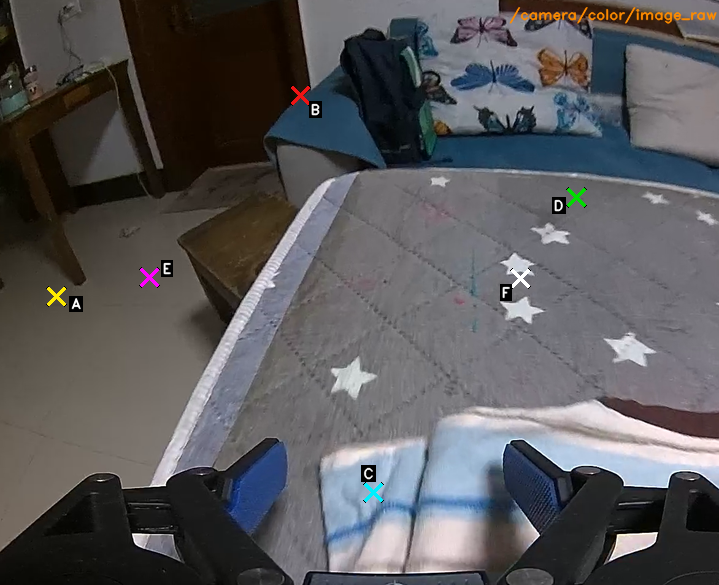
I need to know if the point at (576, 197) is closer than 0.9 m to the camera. yes
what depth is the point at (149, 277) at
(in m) about 1.655 m
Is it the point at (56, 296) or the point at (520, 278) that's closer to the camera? the point at (520, 278)
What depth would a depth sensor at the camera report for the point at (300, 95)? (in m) about 1.875 m
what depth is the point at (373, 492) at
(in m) about 0.172 m
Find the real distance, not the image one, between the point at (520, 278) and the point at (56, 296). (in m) about 2.018 m
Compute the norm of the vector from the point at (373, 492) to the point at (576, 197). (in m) about 0.314 m
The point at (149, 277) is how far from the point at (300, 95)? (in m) about 0.988 m
